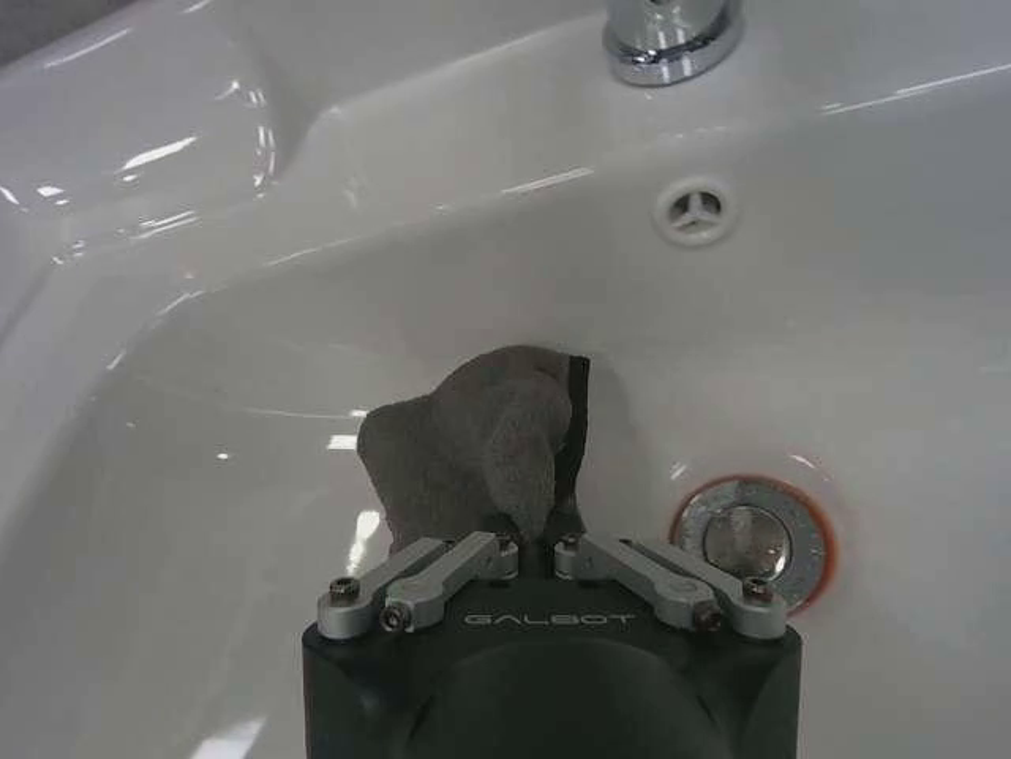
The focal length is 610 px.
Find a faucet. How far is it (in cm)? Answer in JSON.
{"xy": [672, 32], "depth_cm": 20.8}
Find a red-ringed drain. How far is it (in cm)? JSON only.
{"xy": [751, 538], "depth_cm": 25.7}
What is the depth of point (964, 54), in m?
0.191
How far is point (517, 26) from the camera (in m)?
0.257
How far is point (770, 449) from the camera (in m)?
0.260
